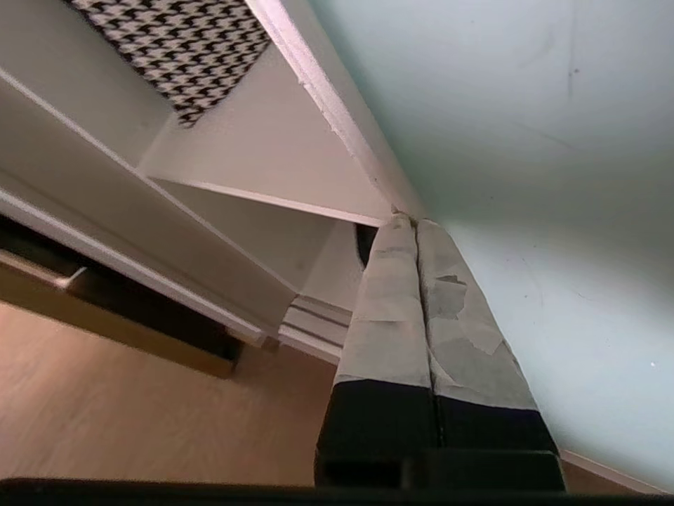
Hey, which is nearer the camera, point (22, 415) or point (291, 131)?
point (291, 131)

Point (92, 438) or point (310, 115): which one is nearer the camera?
point (310, 115)

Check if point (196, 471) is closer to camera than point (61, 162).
no

